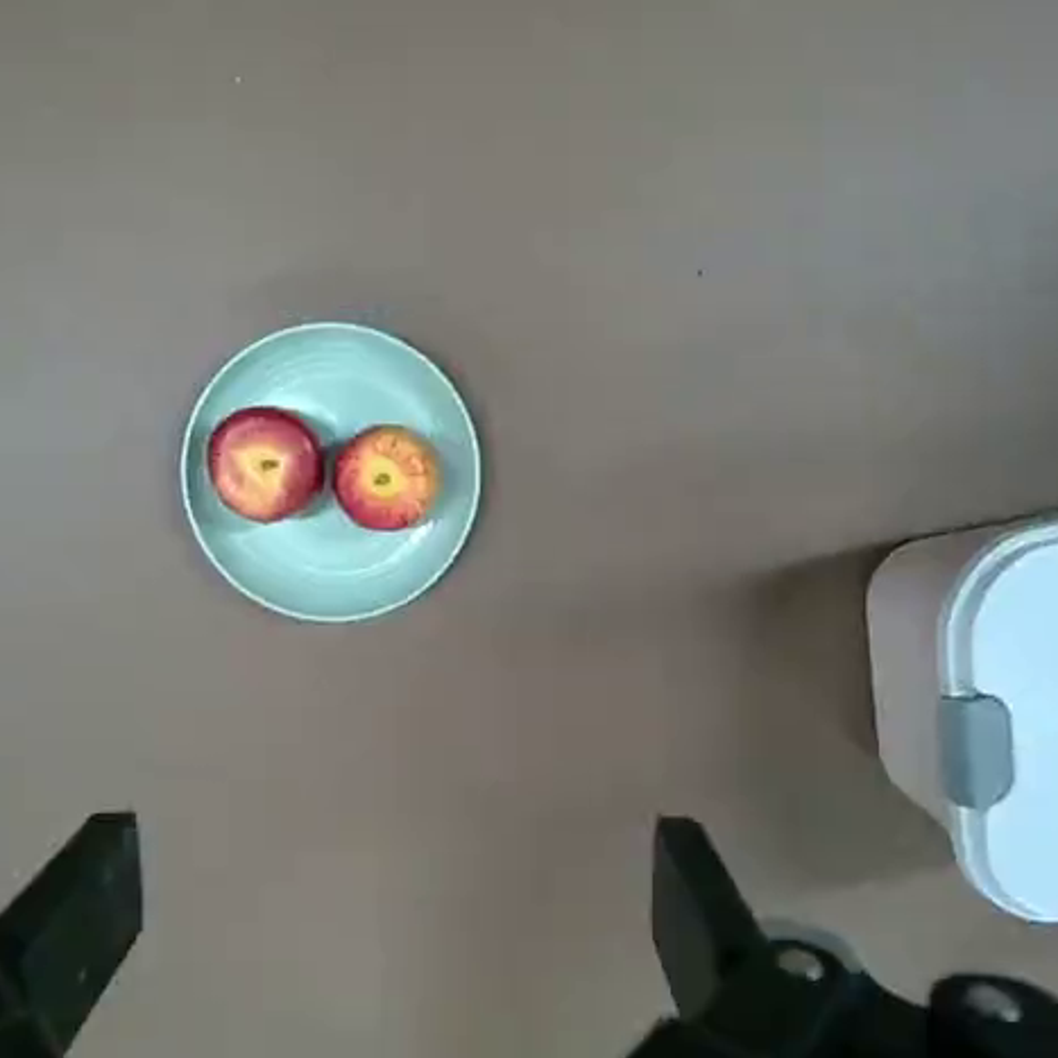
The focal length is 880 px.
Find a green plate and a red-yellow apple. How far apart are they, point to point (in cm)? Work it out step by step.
Green plate: pixel (316, 567), depth ≈ 60.7 cm
Red-yellow apple: pixel (266, 454), depth ≈ 53.5 cm
Gap in the image plane ≈ 7.3 cm
Depth gap = 60.7 - 53.5 = 7.2 cm
Distance = √(gap in the image plane² + depth gap²) = √(7.3² + 7.2²) = 10.3 cm
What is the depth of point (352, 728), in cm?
63.5
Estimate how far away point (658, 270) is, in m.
0.61
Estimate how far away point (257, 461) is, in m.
0.54
